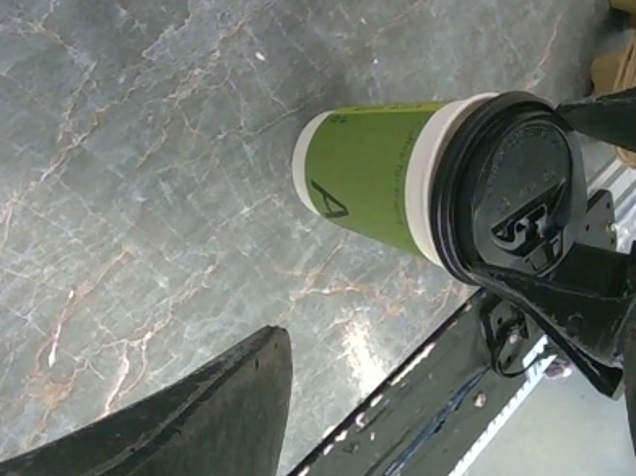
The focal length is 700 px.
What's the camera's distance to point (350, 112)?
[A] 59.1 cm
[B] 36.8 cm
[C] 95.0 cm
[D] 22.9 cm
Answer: [B]
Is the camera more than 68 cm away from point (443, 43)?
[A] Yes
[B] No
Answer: [B]
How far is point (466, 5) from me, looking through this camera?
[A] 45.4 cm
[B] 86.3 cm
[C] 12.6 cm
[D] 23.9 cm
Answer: [A]
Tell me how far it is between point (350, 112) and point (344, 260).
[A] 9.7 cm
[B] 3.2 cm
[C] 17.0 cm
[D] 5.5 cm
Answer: [A]
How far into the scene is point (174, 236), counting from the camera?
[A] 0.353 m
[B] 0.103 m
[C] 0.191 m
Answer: [A]
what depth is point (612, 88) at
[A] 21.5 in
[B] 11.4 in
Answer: [A]
